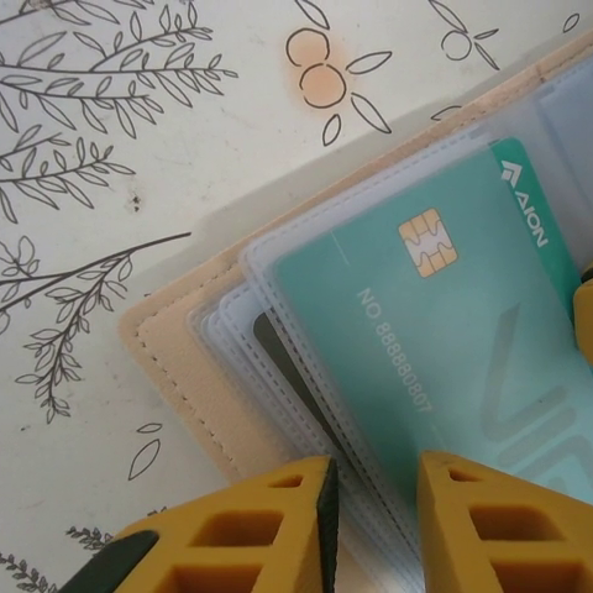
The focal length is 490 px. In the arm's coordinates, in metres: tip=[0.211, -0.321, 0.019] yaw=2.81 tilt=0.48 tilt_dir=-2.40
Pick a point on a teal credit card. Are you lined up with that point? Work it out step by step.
Teal credit card: pixel (446, 334)
Going straight down, the gripper lands at: (374, 474)
Error right in the image ≈ 0.014 m
Error up in the image ≈ 0.027 m
Image right, in the arm's axes = (cos(yaw), sin(yaw)) = (cos(2.81), sin(2.81)) = (-0.946, 0.326)
Image up, in the arm's axes = (-sin(yaw), cos(yaw)) = (-0.326, -0.946)
Move = error right · image right + error up · image up = 0.014 · (-0.946, 0.326) + 0.027 · (-0.326, -0.946) = (-0.022, -0.021) m
Goal = tip + move = (0.211, -0.321) + (-0.022, -0.021) = (0.189, -0.342) m
Length of the move = √((-0.022)² + (-0.021)²) = 0.030 m
Lined up (within 0.02 m)? 0.030 ≥ 0.02, so no
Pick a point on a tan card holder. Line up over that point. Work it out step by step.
Tan card holder: pixel (180, 358)
Going straight down, the gripper lands at: (374, 474)
Error right in the image ≈ -0.037 m
Error up in the image ≈ 0.023 m
Image right, in the arm's axes = (cos(yaw), sin(yaw)) = (cos(2.81), sin(2.81)) = (-0.946, 0.326)
Image up, in the arm's axes = (-sin(yaw), cos(yaw)) = (-0.326, -0.946)
Move = error right · image right + error up · image up = -0.037 · (-0.946, 0.326) + 0.023 · (-0.326, -0.946) = (0.028, -0.034) m
Goal = tip + move = (0.211, -0.321) + (0.028, -0.034) = (0.239, -0.355) m
Length of the move = √(0.028² + (-0.034)²) = 0.044 m
Lined up before the move (within 0.02 m)? 0.044 ≥ 0.02, so no
